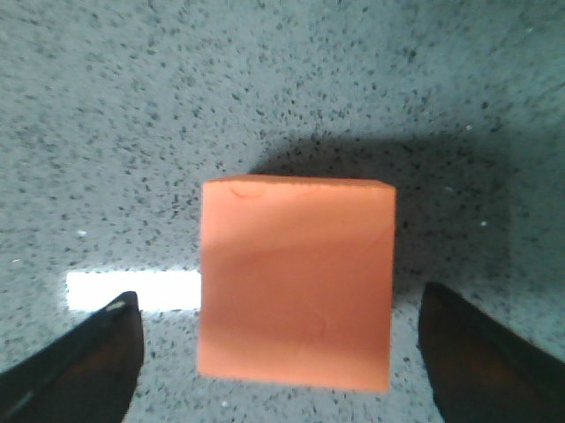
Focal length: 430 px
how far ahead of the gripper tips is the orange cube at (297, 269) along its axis 2.1 centimetres
